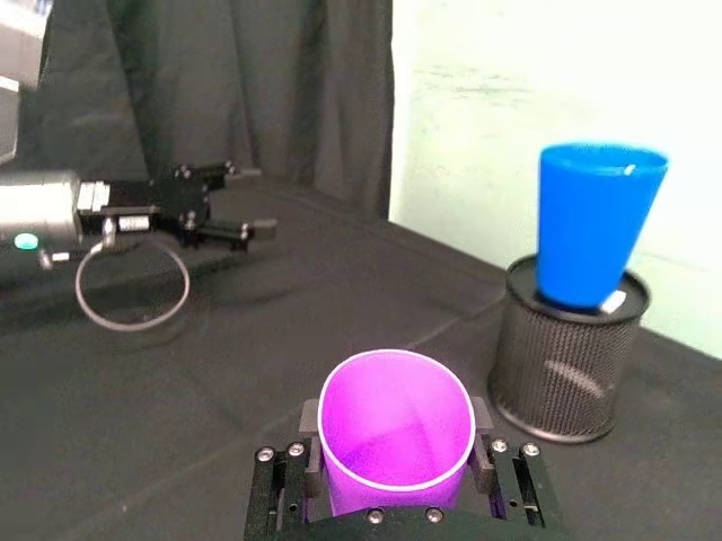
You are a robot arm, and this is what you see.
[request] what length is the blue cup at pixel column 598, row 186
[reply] 9.3 cm or so.
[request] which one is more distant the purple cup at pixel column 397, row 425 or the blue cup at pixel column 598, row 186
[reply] The blue cup is further.
